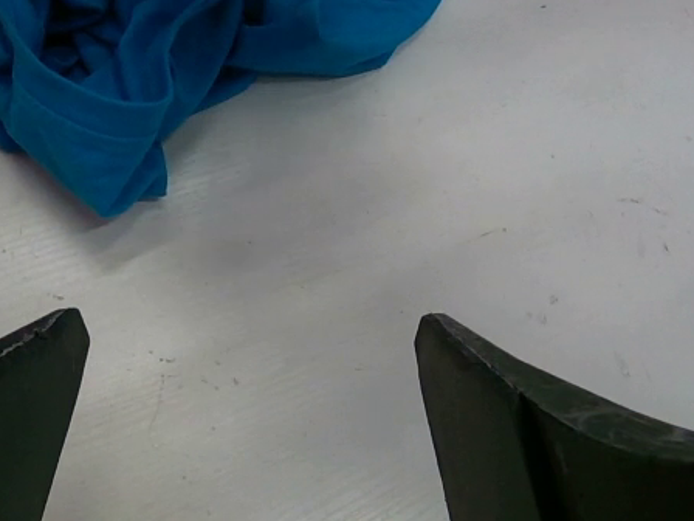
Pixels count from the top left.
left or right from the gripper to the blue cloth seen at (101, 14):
Left
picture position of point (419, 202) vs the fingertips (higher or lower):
Higher
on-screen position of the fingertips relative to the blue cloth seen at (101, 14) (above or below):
Below
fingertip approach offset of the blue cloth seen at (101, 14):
7.5 in
